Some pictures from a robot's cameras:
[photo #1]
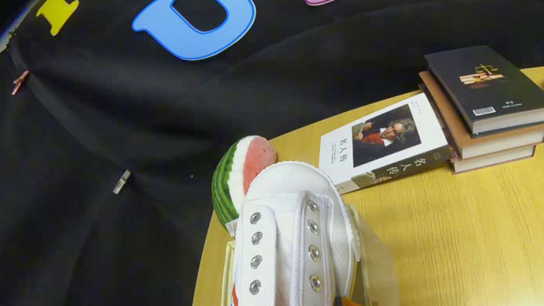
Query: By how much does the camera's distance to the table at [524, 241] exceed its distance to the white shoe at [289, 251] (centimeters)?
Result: 8.5
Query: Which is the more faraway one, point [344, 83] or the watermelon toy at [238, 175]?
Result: point [344, 83]
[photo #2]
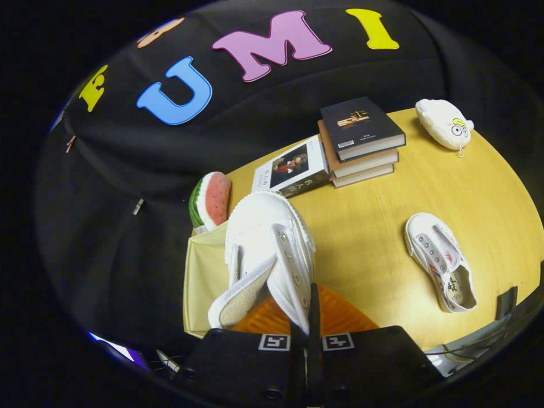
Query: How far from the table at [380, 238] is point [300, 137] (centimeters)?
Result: 61.2
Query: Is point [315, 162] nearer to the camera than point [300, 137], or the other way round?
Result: point [315, 162]
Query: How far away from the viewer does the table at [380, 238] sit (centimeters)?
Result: 33.9
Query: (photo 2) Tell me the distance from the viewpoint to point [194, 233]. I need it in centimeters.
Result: 80.0
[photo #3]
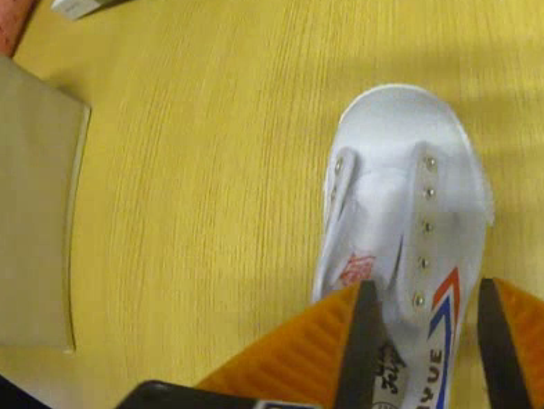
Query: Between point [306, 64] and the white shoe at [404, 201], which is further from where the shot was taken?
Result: point [306, 64]
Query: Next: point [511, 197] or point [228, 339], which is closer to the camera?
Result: point [511, 197]
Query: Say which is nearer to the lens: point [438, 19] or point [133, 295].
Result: point [438, 19]
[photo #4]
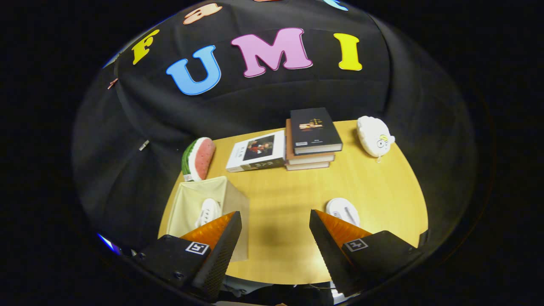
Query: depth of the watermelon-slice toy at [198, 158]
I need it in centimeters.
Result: 58.8
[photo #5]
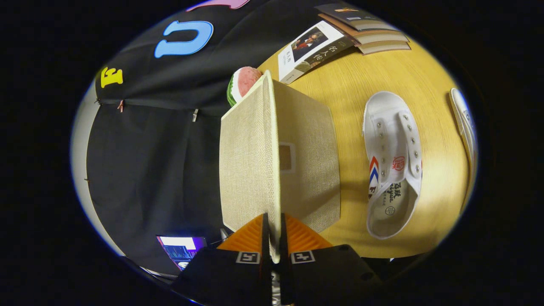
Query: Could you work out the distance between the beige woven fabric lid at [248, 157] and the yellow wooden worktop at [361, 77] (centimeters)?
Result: 30.1
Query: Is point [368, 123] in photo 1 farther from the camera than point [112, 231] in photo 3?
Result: Yes
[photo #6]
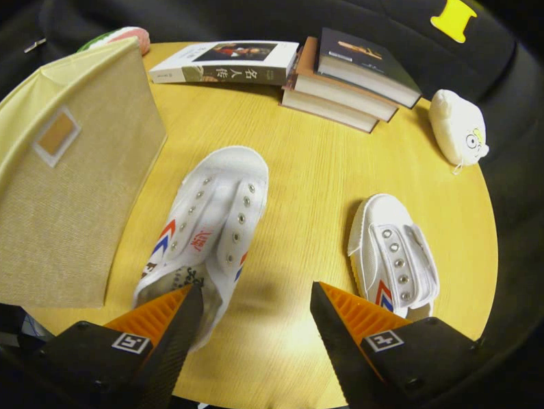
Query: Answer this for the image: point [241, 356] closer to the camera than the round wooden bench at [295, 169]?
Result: Yes
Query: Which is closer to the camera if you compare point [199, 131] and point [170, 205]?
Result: point [170, 205]
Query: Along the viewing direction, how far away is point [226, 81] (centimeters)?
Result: 32.6
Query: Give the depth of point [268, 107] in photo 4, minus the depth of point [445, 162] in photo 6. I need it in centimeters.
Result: 39.5
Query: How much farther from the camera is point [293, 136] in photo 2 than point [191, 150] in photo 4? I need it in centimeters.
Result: 17.4
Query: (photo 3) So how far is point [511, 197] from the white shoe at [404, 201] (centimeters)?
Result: 7.4
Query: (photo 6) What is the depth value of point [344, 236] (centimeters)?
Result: 25.6
